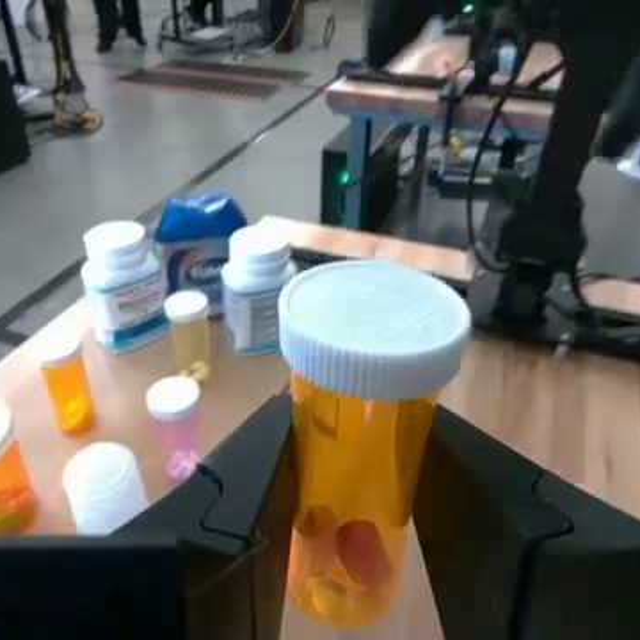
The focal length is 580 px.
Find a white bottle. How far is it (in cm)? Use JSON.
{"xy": [123, 283], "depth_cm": 38.8}
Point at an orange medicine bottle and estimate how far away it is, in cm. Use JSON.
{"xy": [372, 319], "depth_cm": 8.4}
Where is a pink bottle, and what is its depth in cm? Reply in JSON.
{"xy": [175, 392], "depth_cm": 29.9}
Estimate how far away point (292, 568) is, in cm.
10.3
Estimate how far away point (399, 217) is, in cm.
254.1
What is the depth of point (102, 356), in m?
0.412
